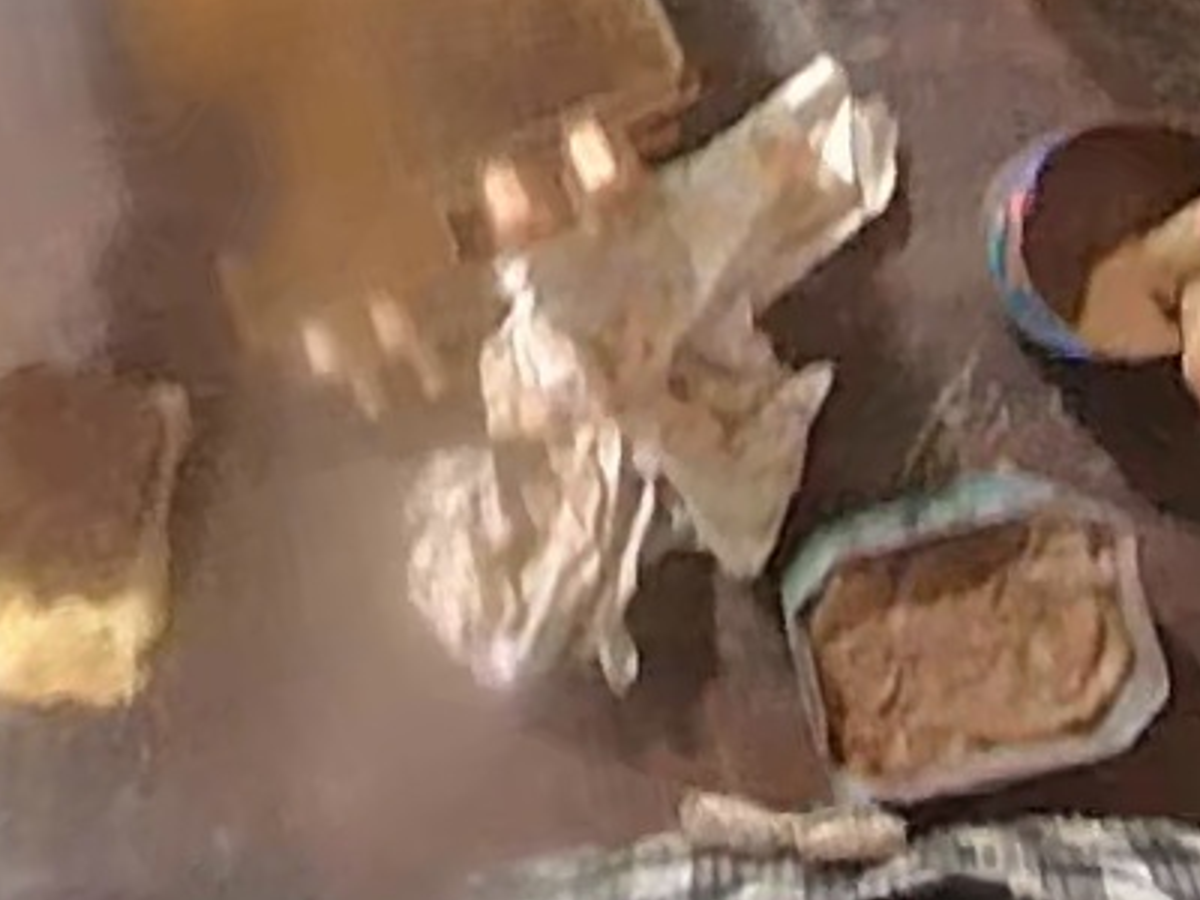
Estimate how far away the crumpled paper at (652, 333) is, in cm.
54.3
